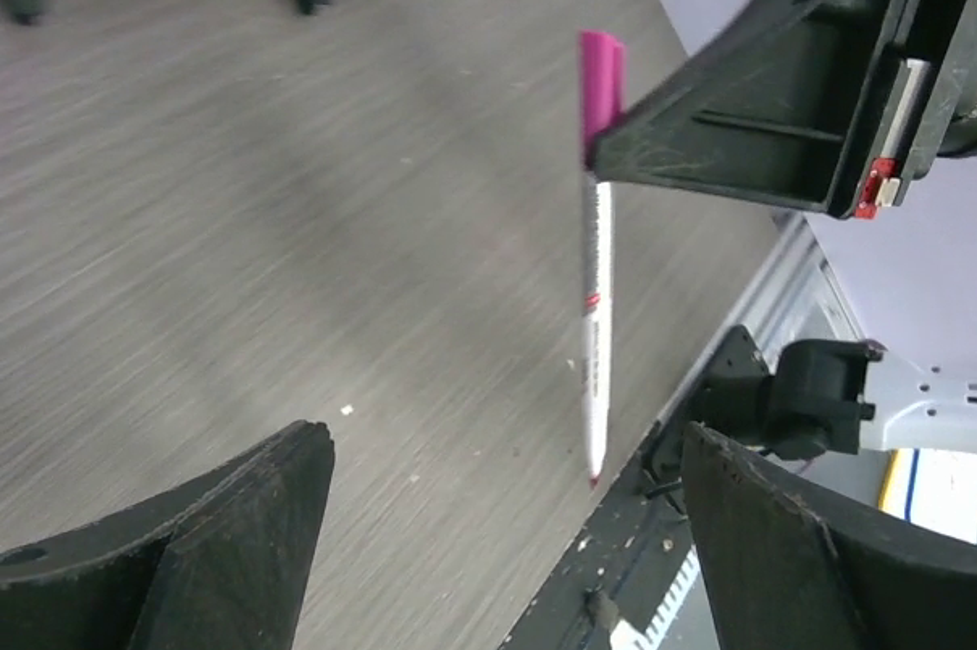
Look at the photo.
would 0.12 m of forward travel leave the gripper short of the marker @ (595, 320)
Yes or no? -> No
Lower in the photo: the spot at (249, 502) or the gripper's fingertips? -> The spot at (249, 502) is lower in the photo.
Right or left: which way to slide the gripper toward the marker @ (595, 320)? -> That's right.
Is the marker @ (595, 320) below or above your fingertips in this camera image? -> The marker @ (595, 320) appears above the fingertips in the camera image.
